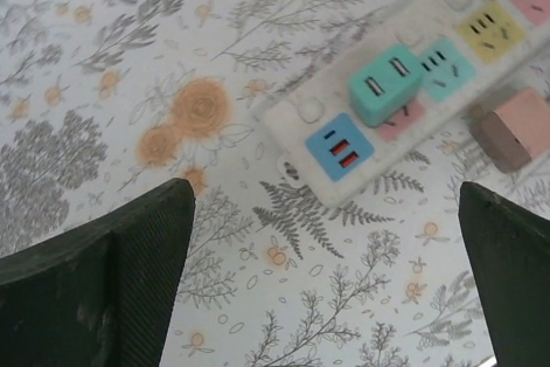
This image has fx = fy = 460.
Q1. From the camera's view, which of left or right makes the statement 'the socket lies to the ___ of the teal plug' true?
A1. right

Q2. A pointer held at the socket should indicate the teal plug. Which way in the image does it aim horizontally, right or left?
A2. left

